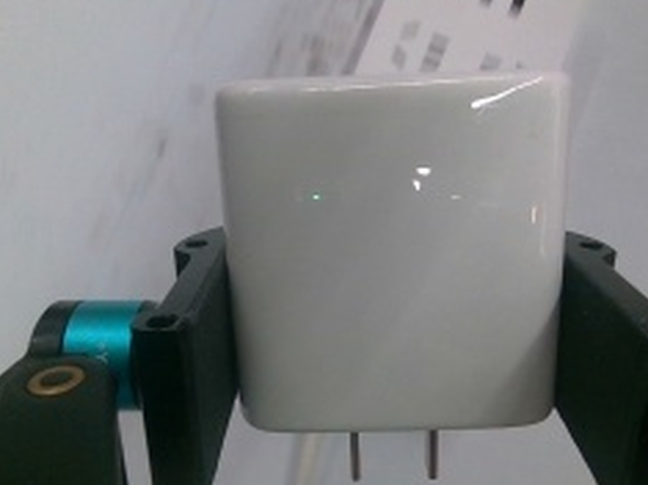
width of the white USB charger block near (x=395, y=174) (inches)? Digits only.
2.0

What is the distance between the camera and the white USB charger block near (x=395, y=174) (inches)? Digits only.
3.4

